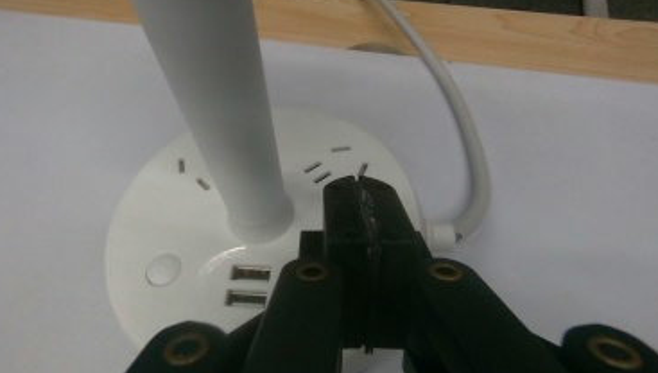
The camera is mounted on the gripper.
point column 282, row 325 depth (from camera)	6 cm.
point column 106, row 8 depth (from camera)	32 cm.
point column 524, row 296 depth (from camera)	15 cm.
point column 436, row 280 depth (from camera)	7 cm.
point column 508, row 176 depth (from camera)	19 cm.
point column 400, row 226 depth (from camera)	8 cm.
